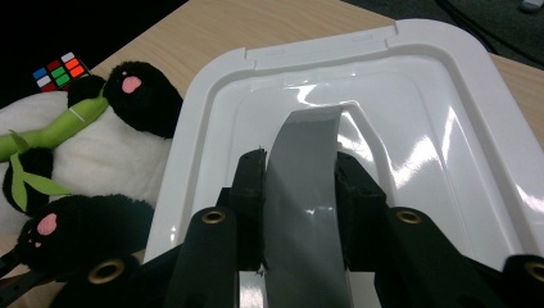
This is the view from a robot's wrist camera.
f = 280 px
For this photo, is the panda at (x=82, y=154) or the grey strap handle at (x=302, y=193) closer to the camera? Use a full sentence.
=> Comparing the panda at (x=82, y=154) with the grey strap handle at (x=302, y=193), the nearer to the camera is the grey strap handle.
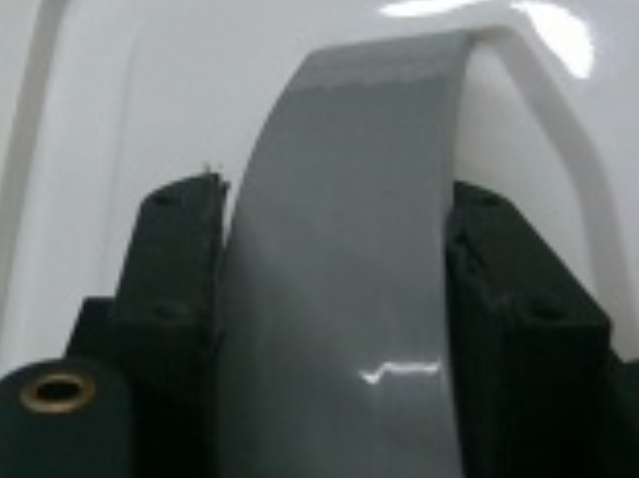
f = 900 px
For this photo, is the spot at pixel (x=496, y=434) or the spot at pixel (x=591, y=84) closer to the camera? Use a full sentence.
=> Comparing the spot at pixel (x=496, y=434) with the spot at pixel (x=591, y=84), the nearer to the camera is the spot at pixel (x=496, y=434).
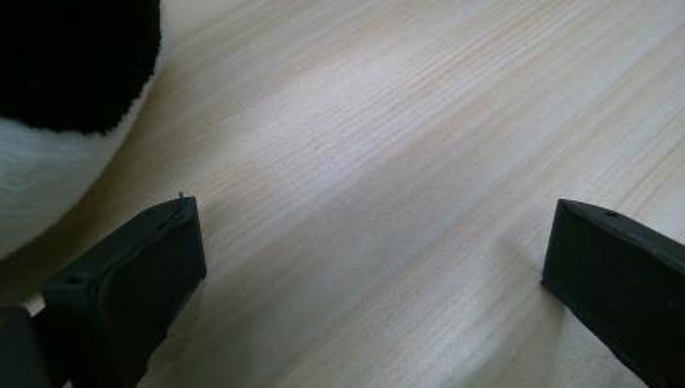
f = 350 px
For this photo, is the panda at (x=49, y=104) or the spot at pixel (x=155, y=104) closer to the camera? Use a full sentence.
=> Comparing the panda at (x=49, y=104) with the spot at pixel (x=155, y=104), the nearer to the camera is the panda at (x=49, y=104).
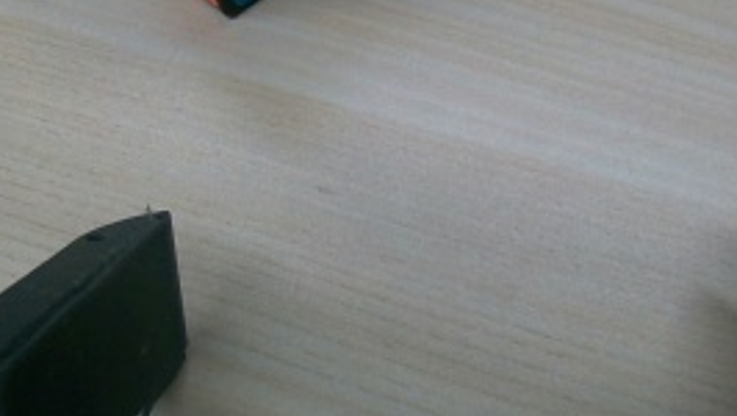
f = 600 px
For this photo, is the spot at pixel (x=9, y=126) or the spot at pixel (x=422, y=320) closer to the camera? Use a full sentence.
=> Comparing the spot at pixel (x=9, y=126) with the spot at pixel (x=422, y=320), the nearer to the camera is the spot at pixel (x=422, y=320).
